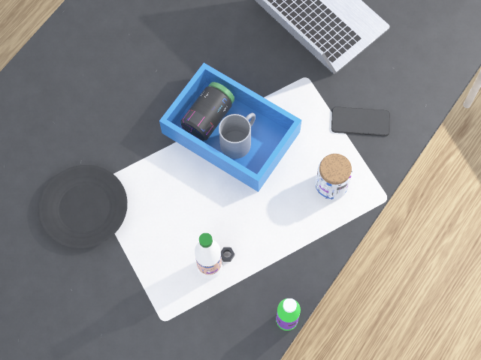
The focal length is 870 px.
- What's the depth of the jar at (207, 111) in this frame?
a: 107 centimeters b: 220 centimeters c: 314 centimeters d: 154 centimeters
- b
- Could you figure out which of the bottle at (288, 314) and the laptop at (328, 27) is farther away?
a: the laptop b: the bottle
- a
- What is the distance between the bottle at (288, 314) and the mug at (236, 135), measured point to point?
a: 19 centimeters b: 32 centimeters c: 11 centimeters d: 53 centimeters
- d
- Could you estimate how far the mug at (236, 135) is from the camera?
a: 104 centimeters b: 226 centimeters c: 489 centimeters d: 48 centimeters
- b
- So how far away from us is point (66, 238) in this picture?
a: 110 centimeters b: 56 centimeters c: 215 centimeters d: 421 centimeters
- c
